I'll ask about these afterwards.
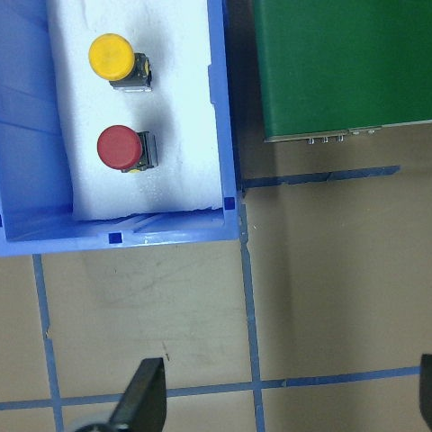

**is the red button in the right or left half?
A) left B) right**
A

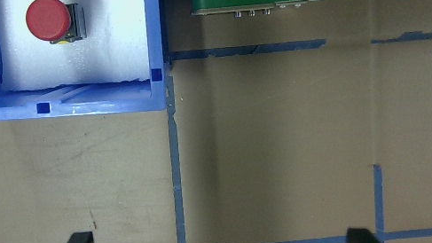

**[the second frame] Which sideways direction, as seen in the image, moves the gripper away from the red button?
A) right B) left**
A

